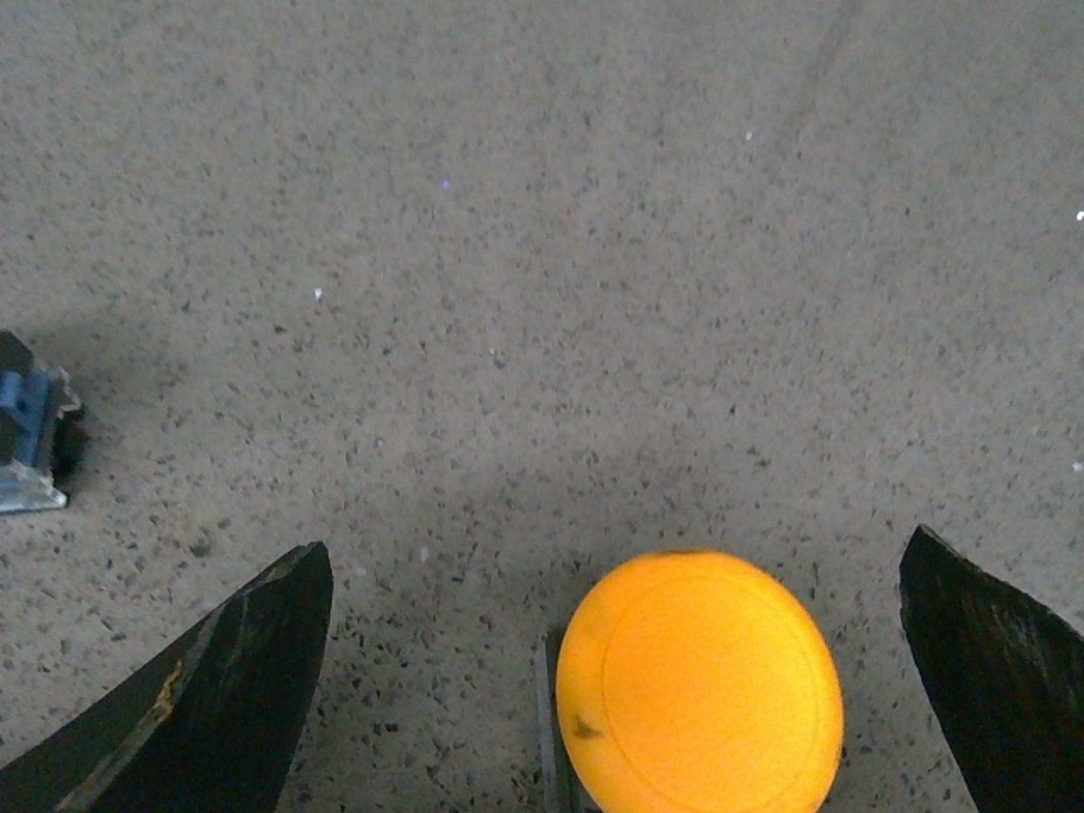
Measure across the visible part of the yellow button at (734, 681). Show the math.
Physical span ≈ 3.9 cm
Opposite edges: (556, 681), (837, 681)
Span in pixels = 837 − 556 = 281 px
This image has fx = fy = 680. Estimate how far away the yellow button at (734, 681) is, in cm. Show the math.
Distance from the camera = focal length × physical span ÷ span in pixels = 680 × 3.9 ÷ 281 = 9.4 cm
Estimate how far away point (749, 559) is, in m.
0.177
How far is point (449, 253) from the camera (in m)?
0.217
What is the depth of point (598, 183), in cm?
24.4
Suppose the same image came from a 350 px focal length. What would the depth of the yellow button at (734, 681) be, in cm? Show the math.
Distance from the camera = focal length × physical span ÷ span in pixels = 350 × 3.9 ÷ 281 = 4.9 cm
